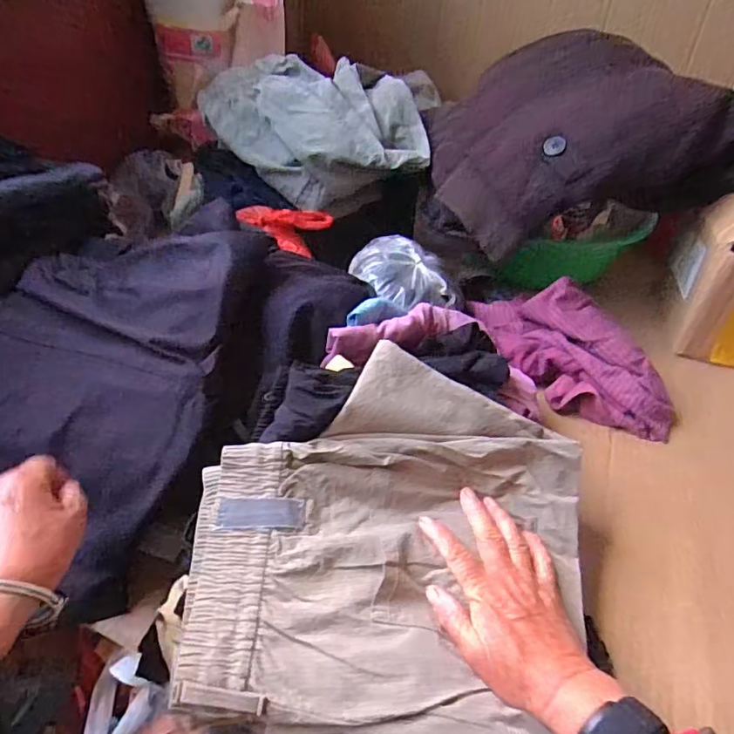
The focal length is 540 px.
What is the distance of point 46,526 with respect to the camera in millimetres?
335

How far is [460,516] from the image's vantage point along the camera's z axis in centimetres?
44.0

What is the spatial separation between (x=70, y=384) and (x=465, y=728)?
0.406 metres

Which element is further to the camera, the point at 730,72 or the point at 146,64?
the point at 730,72

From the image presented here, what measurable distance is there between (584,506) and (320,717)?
331mm

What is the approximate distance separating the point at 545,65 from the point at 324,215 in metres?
0.364

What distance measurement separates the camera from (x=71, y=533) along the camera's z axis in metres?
0.349

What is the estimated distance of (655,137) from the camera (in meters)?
0.660

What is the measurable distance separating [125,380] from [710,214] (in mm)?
763

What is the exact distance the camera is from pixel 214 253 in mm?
496

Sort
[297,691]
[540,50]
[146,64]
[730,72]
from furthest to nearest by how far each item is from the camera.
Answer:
[730,72] → [146,64] → [540,50] → [297,691]

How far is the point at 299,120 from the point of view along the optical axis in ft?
2.409

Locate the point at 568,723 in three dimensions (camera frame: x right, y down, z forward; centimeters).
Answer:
(12.3, 21.6, 32.6)

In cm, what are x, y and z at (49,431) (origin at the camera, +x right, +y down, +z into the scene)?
(-26.8, 5.4, 45.3)

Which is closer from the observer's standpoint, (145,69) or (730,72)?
(145,69)

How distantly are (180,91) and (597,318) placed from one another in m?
0.820

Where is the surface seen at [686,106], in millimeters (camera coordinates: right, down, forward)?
(377, -307, 633)

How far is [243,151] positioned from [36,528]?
0.600 metres

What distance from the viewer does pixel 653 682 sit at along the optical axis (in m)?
0.425

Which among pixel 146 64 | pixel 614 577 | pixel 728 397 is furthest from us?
pixel 146 64

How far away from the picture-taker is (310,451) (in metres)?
0.416

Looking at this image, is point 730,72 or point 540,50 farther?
point 730,72

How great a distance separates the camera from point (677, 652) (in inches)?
17.30
